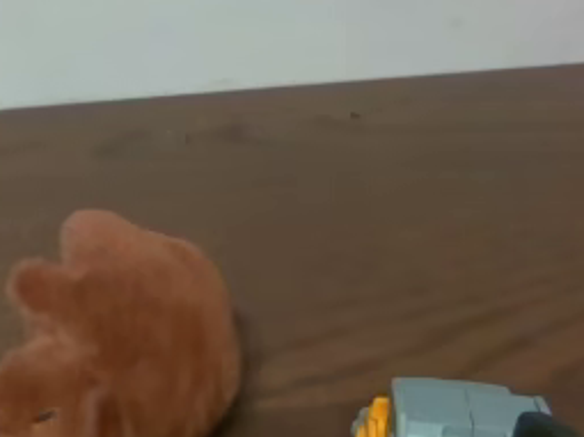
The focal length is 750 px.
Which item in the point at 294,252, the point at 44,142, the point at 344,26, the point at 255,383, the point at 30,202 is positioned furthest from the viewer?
the point at 344,26

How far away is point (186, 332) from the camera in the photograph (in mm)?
276

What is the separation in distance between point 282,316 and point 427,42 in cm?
34.6

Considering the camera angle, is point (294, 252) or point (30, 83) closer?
point (294, 252)

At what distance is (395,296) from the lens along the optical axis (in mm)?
403

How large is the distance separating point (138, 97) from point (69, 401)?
40.0 cm

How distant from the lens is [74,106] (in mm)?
593

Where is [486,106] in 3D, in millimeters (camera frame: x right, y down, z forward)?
(146, -88, 615)

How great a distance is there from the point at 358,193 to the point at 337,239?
0.189 feet

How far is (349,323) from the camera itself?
383 mm

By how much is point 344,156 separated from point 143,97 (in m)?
0.184

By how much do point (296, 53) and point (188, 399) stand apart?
404mm

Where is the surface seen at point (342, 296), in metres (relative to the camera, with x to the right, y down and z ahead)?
(0.024, 0.040, 0.401)

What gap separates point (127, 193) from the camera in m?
0.481

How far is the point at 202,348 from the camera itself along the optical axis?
0.281m

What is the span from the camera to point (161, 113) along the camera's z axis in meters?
0.588

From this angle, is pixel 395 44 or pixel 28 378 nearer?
pixel 28 378

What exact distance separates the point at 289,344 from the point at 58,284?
0.451ft

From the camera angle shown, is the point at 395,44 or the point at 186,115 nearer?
the point at 186,115

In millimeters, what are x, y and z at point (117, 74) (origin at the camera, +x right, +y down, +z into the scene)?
(-142, -118, 591)

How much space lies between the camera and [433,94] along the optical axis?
63.1 centimetres

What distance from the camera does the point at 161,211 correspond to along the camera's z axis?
46.4cm

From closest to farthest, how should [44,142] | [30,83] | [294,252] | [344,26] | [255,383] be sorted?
[255,383]
[294,252]
[44,142]
[30,83]
[344,26]
